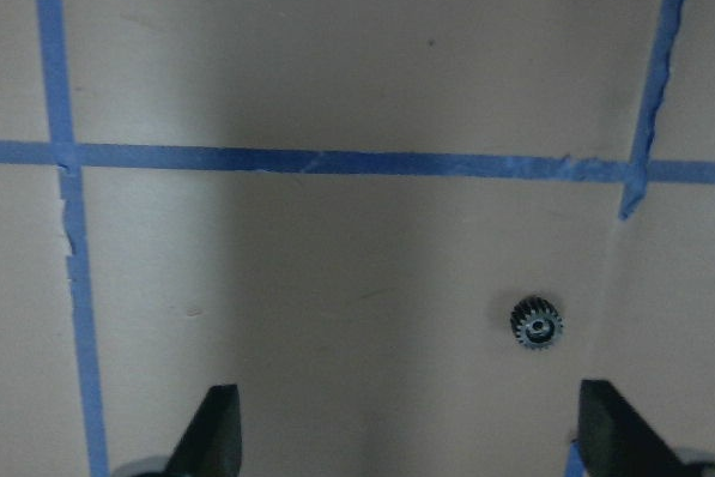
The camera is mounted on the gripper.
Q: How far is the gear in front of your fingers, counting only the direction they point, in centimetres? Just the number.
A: 8.9
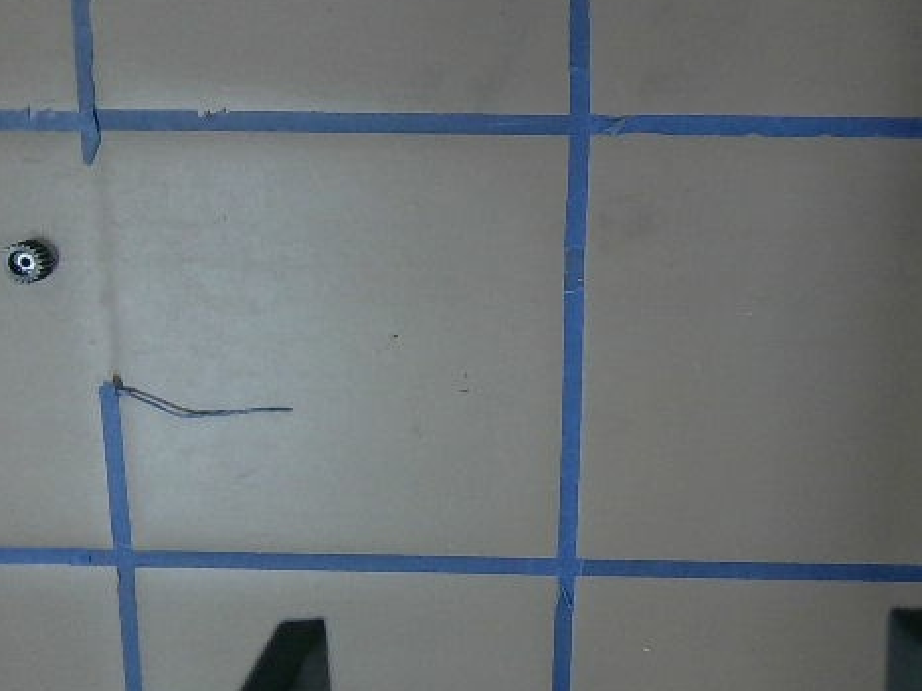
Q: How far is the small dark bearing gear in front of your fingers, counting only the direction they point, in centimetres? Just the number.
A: 31.7
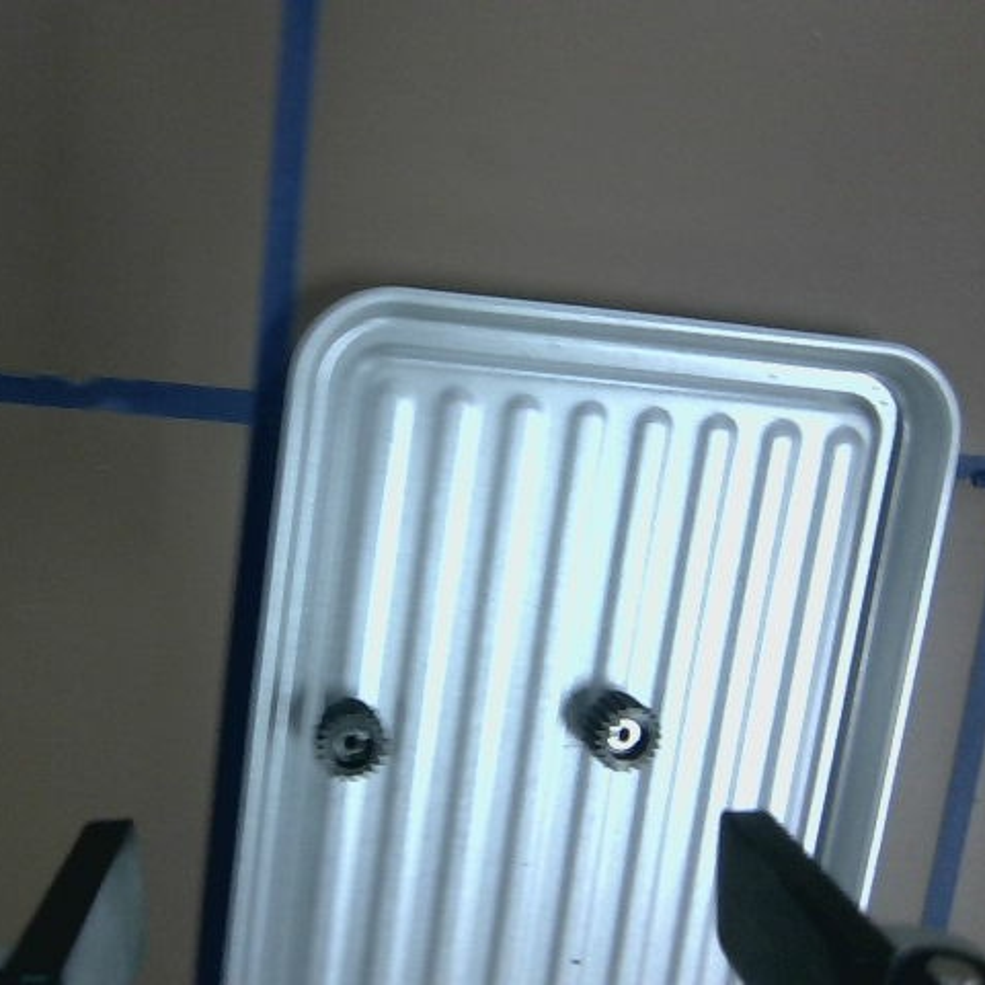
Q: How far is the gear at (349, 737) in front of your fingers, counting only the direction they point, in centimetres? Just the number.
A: 12.3
